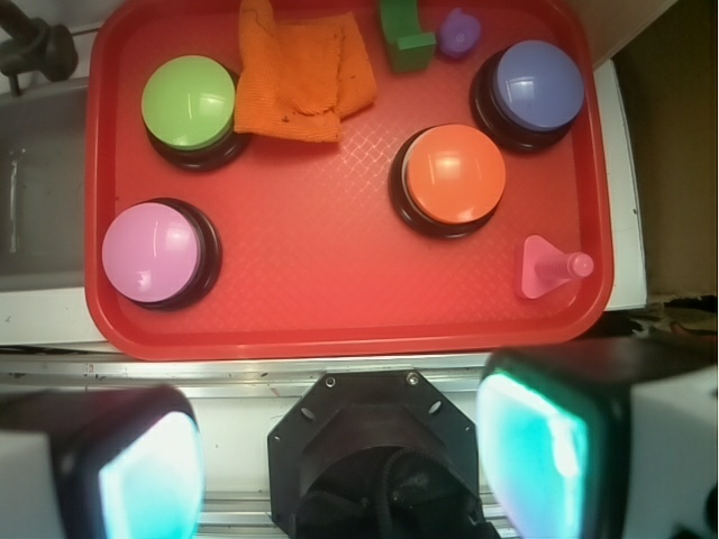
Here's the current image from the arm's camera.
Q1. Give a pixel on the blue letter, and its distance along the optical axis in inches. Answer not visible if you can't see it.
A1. not visible

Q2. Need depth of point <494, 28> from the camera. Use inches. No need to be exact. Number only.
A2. 12

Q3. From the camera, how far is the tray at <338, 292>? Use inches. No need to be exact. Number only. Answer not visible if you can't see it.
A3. 11

